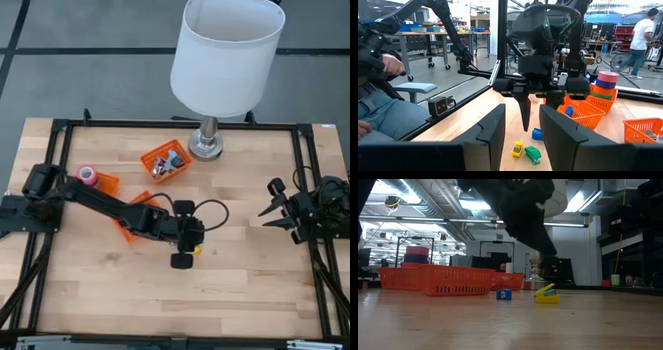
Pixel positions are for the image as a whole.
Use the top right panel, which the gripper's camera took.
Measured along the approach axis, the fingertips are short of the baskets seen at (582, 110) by 0.331 meters.
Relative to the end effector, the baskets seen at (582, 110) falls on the right.
